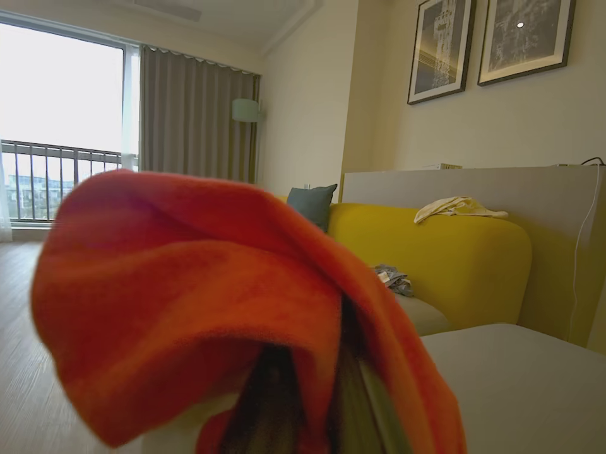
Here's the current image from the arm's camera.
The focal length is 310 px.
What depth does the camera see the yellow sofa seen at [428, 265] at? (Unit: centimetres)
110.9 cm.
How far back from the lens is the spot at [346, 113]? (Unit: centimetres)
216.1 cm.
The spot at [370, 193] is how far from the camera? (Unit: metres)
1.764 m.
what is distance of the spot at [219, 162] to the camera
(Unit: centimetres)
355.2 cm.
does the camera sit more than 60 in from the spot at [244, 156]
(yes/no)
Yes.
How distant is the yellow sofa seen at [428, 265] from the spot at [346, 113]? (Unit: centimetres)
140.6 cm.
